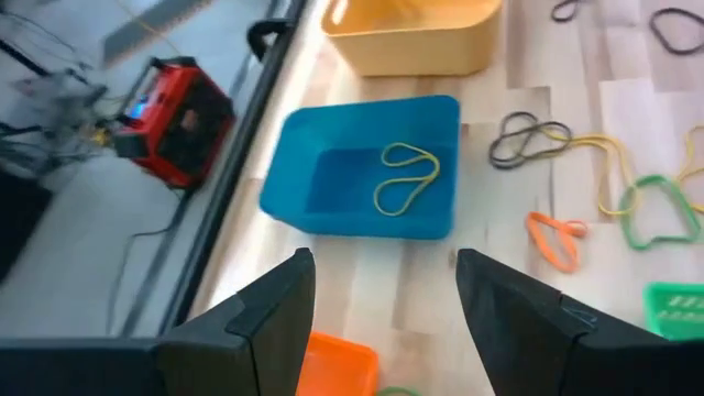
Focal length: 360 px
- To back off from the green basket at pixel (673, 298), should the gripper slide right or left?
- Left
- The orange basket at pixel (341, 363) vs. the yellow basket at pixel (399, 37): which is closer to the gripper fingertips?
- The orange basket
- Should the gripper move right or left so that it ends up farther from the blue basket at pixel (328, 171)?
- Right
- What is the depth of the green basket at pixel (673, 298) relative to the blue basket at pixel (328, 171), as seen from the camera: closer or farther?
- Closer
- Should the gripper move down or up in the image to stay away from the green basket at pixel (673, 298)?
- Up
